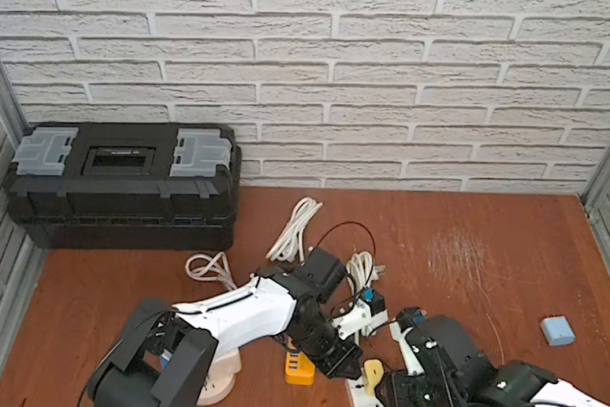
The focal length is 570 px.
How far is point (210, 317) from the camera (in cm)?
59.6
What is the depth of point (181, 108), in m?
1.11
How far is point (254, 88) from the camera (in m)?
1.08
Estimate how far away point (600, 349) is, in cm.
100.2
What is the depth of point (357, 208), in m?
1.22
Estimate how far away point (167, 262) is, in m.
1.10
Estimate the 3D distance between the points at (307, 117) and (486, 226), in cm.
43.3
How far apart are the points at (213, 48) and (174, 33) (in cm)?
7.1
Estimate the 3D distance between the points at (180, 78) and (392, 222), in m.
0.51
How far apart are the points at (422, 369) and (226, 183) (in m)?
0.52
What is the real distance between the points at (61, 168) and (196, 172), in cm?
24.4
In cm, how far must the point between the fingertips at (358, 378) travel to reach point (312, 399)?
8.6
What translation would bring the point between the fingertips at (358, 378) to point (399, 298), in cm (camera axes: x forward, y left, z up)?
14.5, -9.4, 11.8
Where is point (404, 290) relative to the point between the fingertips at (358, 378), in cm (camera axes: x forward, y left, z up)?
15.6, -10.5, 13.3
